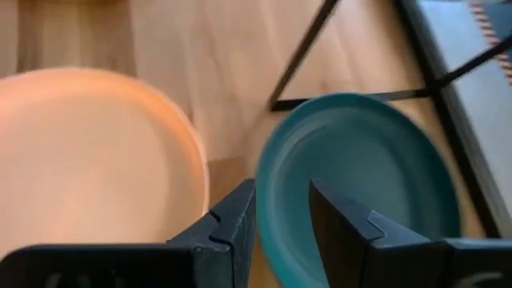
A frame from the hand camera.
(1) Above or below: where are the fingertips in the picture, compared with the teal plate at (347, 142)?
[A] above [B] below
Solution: [B]
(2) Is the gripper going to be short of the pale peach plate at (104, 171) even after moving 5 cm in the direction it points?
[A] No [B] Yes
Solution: [B]
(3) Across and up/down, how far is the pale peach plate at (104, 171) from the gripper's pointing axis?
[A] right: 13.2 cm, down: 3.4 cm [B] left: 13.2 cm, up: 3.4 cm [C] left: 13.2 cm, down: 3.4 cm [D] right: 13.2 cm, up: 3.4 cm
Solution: [C]
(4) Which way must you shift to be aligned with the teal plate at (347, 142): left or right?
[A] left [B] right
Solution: [B]
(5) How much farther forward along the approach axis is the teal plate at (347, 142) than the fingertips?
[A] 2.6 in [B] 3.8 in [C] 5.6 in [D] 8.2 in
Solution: [C]
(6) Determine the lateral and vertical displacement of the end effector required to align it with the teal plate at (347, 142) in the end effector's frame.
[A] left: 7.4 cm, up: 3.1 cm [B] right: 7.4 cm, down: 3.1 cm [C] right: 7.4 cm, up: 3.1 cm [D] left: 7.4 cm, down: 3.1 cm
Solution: [B]
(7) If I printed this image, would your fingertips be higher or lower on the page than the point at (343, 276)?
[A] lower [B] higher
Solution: [B]
